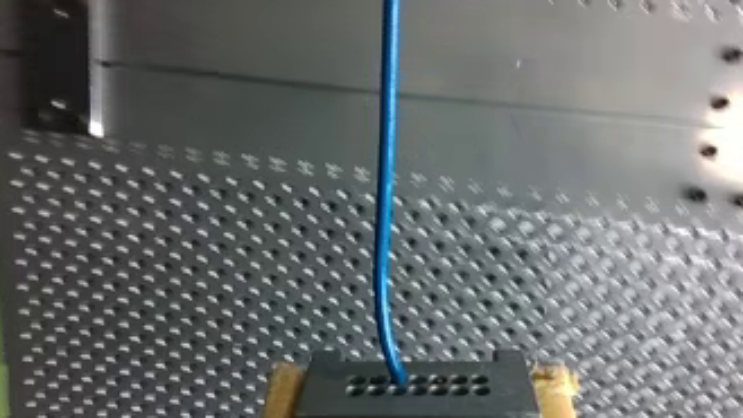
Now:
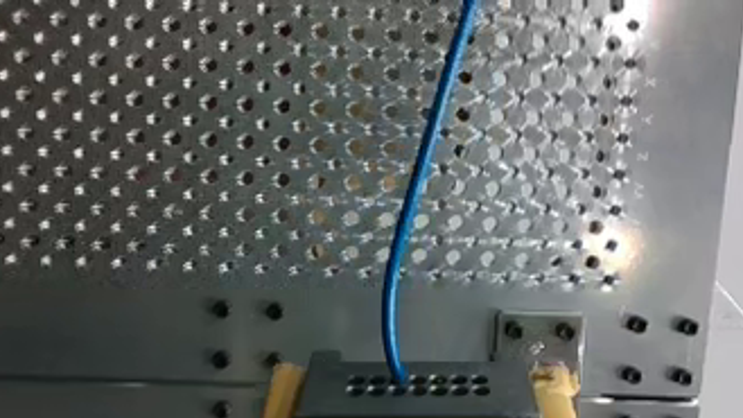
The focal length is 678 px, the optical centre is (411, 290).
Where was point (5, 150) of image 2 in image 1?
out of view
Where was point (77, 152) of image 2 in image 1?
out of view
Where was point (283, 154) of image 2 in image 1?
out of view
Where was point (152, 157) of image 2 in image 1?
out of view
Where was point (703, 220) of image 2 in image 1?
out of view
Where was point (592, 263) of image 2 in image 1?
out of view
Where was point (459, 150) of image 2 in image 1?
out of view
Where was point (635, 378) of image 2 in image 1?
out of view
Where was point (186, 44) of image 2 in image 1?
out of view
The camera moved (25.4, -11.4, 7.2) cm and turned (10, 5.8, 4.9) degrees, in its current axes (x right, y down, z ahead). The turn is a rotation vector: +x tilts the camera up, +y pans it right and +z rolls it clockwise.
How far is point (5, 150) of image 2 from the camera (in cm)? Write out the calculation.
Same point in image 1: out of view, so can't triangulate
Estimated depth: about 38.0 cm
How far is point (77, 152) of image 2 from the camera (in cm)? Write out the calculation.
Same point in image 1: out of view, so can't triangulate
Estimated depth: about 38.2 cm
